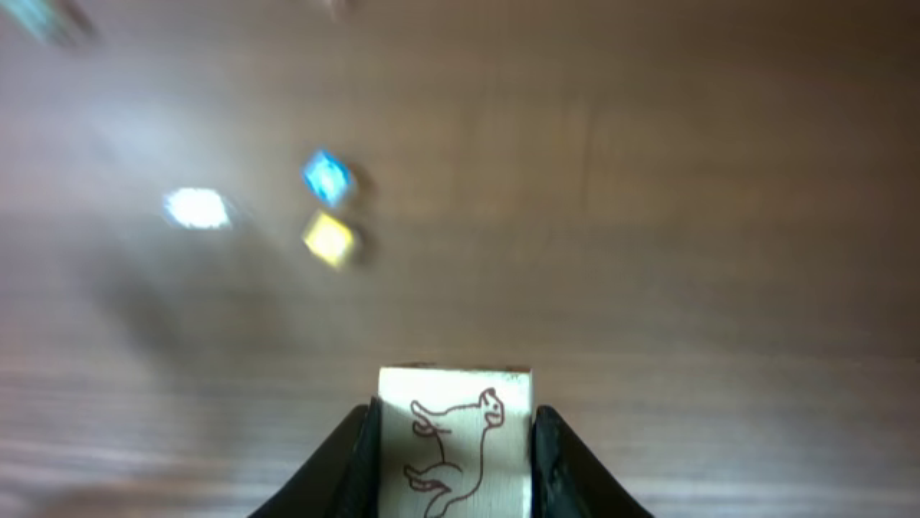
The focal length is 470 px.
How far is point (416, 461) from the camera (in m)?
0.09
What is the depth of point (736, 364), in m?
0.40
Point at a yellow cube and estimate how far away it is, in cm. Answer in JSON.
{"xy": [331, 239], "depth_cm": 39.0}
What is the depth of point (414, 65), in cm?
42.2
